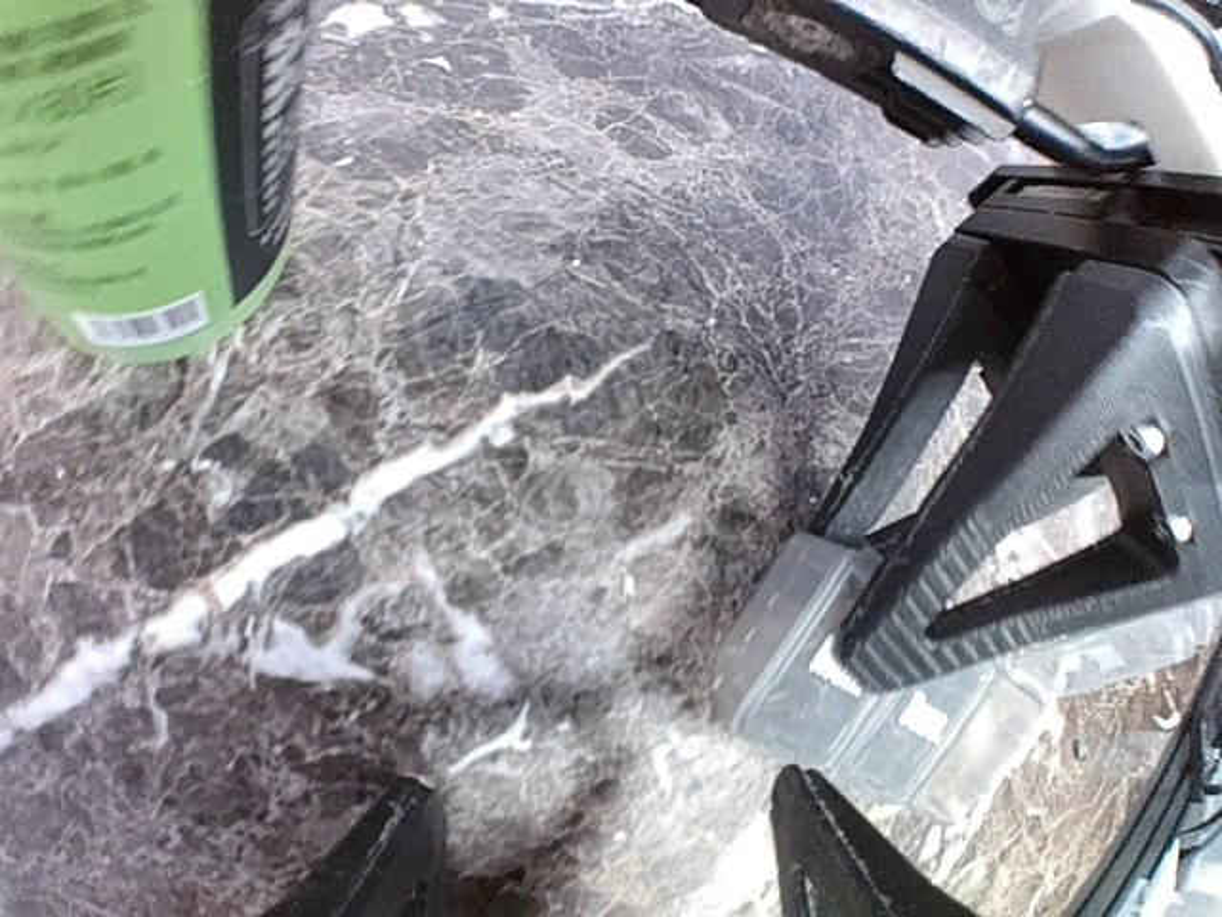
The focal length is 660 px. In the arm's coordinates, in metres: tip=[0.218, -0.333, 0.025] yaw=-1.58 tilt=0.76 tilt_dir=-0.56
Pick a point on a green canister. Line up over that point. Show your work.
Green canister: pixel (149, 109)
Spot straight below the gripper: (568, 783)
Gap right in the image ≈ -0.064 m
Gap up in the image ≈ 0.071 m
Image right, in the arm's axes = (cos(yaw), sin(yaw)) = (cos(-1.58), sin(-1.58)) = (-0.009, -1.000)
Image up, in the arm's axes = (-sin(yaw), cos(yaw)) = (1.000, -0.009)
Move = gap right × image right + gap up × image up = -0.064 × (-0.009, -1.000) + 0.071 × (1.000, -0.009) = (0.072, 0.063) m
New position = tip + move = (0.218, -0.333) + (0.072, 0.063) = (0.290, -0.270) m
Distance to move = √(0.072² + 0.063²) = 0.096 m
Lined up before moving (within 0.02 m)? 0.096 ≥ 0.02, so no
